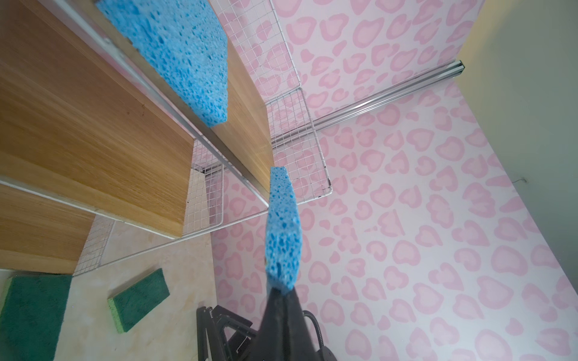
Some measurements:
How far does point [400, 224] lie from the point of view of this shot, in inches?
Point [400, 224] sits about 24.0 in away.
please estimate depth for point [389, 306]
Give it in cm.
That's 57.6 cm.
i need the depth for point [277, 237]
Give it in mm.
About 81 mm.
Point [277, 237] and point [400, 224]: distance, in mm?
About 650 mm.
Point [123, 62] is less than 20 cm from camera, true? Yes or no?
yes
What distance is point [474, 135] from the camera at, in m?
Close to 0.592 m.
